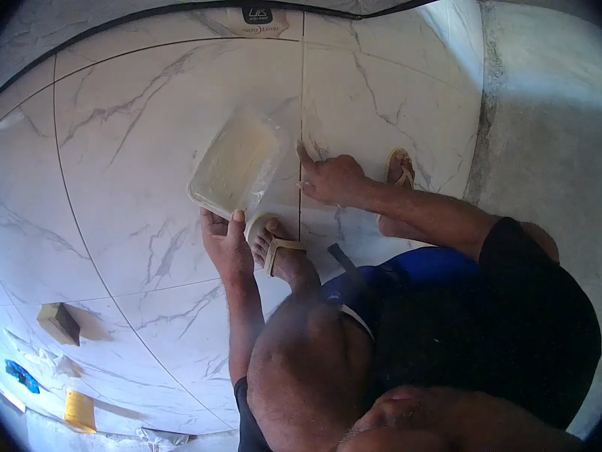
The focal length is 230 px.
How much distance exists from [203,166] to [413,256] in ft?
1.567

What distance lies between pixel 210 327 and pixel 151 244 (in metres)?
0.300

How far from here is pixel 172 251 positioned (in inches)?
16.84

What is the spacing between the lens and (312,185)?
434 mm

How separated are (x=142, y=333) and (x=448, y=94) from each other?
1.144 metres

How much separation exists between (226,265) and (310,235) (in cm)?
24.7

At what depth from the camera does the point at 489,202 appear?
674 mm

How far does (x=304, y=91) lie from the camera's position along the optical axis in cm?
38.8

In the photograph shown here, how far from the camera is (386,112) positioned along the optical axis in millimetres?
480

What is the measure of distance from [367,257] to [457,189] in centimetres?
48.1

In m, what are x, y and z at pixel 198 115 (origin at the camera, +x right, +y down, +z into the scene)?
(-0.176, -0.187, 0.334)

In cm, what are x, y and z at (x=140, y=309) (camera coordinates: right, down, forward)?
(-40.1, 21.0, 45.1)

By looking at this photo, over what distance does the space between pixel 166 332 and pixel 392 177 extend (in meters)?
0.737

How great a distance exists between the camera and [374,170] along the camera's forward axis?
544 mm

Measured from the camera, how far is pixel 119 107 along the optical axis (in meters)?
0.264

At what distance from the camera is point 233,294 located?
35.5cm

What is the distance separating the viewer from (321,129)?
1.455 ft

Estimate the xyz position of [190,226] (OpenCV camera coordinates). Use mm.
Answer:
(-219, 1, 423)
